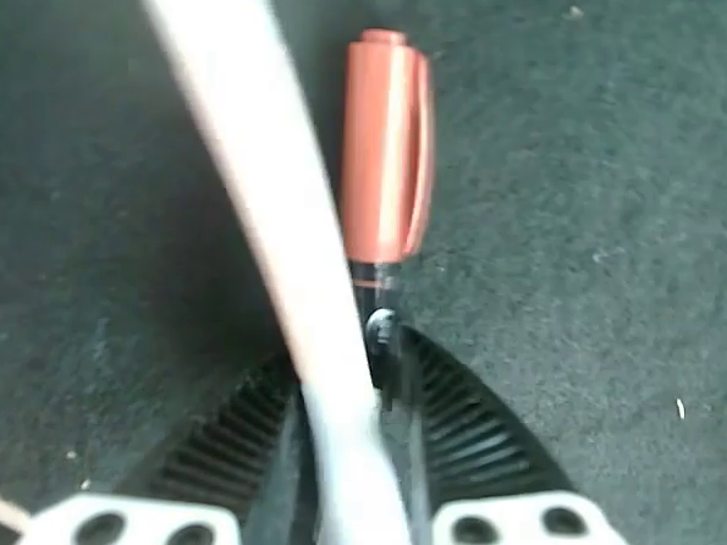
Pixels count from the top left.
[INFO] greater camera distance (the spot at pixel x=533, y=517, the spot at pixel x=16, y=155): the spot at pixel x=16, y=155
[INFO] the spot at pixel x=273, y=430 depth value: 10.1 centimeters
[INFO] camera range to the pen @ x=387, y=158: 12.3 centimeters
